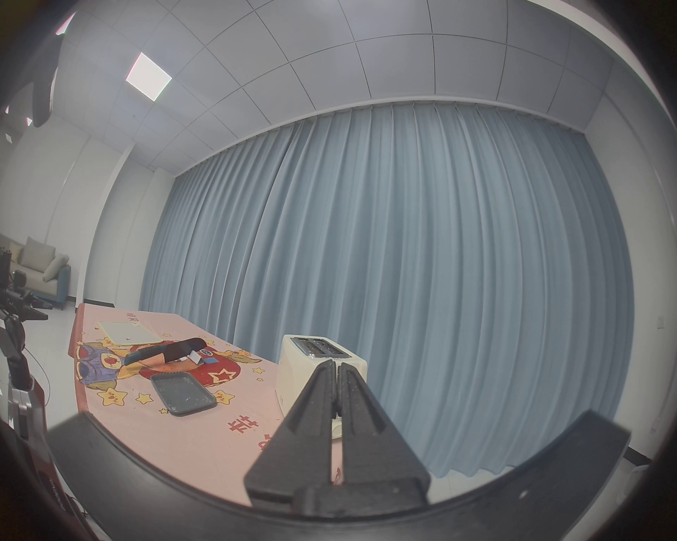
**What is the depth value of the spot at (386, 129)?**
125.3 centimeters

**The spot at (314, 347) is how far from the camera?**
37.5 centimeters

**please estimate depth for the spot at (250, 408)**
30.9 centimeters

